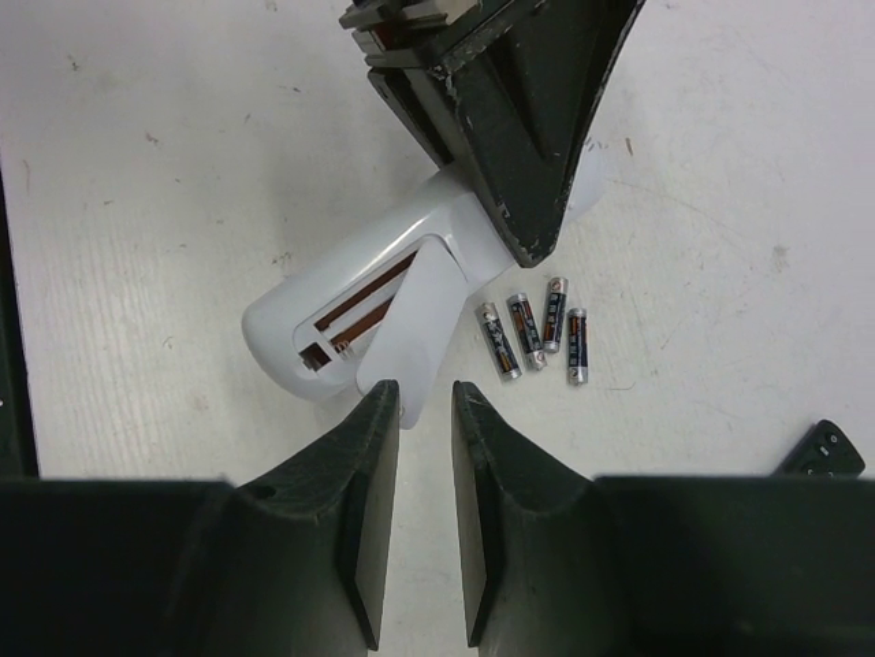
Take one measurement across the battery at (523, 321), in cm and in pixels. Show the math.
Actual span: about 4.3 cm
Opposite edges: (515, 294), (539, 369)
Apparent span = sqrt((539 - 515)^2 + (369 - 294)^2) = 79 px
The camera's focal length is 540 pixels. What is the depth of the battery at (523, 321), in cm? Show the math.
Distance from the camera = focal length * actual span / apparent span = 540 * 4.3 / 79 = 29.4 cm
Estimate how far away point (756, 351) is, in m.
0.340
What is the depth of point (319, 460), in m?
0.089
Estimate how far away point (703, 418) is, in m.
0.320
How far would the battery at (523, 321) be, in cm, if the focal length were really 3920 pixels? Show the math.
Distance from the camera = focal length * actual span / apparent span = 3920 * 4.3 / 79 = 213.4 cm
